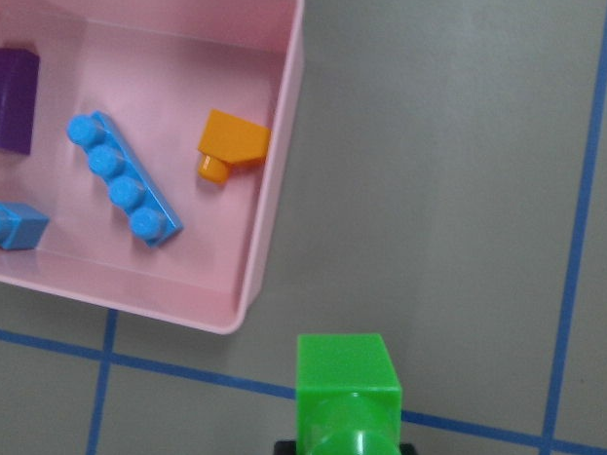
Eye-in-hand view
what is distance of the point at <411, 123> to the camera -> approx. 39.6 centimetres
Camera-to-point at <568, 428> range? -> approx. 37.8 centimetres
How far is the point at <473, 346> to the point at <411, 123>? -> approx. 20.1 centimetres
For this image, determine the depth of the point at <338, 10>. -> approx. 40.4 centimetres
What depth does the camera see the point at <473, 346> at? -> approx. 38.6 centimetres
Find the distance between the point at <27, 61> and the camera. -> approx. 41.3 centimetres
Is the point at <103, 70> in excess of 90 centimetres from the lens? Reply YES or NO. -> NO
